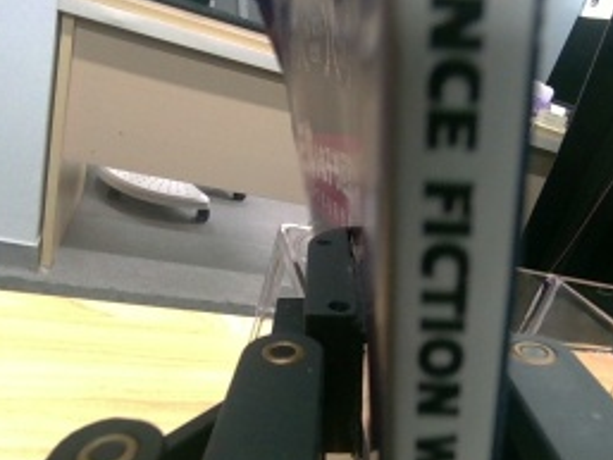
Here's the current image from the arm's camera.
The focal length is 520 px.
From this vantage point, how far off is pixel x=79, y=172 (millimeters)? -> I'd estimate 1646 millimeters.
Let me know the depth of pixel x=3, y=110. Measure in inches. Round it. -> Estimated at 47 inches.
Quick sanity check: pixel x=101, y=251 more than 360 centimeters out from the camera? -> No
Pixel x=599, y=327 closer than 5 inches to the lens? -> No
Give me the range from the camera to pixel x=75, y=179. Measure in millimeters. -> 1593 millimeters or so.
